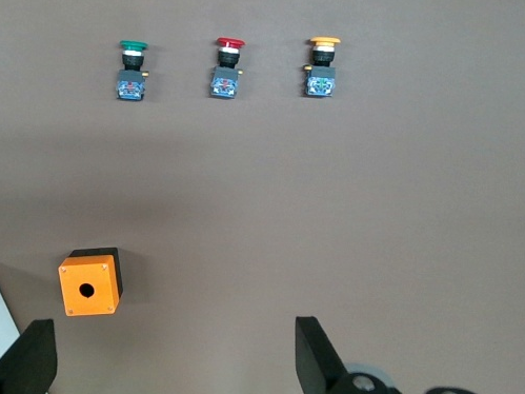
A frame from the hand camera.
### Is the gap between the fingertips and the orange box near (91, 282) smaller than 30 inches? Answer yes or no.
yes

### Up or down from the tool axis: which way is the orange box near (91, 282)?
down

